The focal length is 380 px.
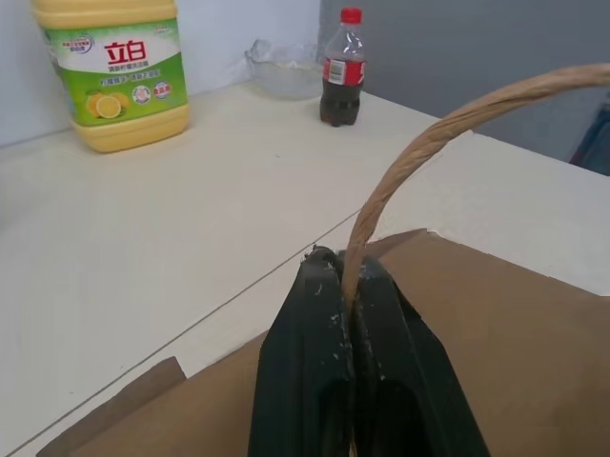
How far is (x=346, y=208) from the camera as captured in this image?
41.4cm

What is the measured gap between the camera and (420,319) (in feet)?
0.223

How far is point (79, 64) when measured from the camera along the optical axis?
0.402 meters

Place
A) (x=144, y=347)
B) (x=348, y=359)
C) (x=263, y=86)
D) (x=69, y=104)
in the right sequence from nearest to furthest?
(x=348, y=359) < (x=144, y=347) < (x=69, y=104) < (x=263, y=86)

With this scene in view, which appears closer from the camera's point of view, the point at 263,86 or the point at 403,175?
the point at 403,175

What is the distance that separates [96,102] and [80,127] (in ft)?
0.145

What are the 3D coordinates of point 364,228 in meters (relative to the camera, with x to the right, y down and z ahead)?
(0.012, 0.000, 0.075)

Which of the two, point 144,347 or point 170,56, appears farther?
point 170,56

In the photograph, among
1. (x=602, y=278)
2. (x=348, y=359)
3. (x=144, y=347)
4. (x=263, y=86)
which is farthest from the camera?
(x=263, y=86)

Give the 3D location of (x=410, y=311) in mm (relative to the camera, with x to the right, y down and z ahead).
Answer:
(20, 15, 69)

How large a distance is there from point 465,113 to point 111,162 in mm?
488

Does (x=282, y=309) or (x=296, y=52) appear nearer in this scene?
(x=282, y=309)

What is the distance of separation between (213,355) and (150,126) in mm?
340

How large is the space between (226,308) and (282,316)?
0.241 meters

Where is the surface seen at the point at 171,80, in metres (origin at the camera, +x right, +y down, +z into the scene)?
(-0.169, -0.190, 0.476)

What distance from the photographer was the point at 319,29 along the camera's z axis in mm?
793

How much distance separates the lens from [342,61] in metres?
0.505

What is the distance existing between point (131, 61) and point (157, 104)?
6.0cm

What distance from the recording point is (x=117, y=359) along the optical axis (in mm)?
260

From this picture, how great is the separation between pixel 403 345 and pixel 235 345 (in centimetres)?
23.2

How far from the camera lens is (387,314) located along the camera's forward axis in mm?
66

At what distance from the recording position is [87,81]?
415 mm

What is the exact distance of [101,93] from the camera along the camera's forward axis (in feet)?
1.406
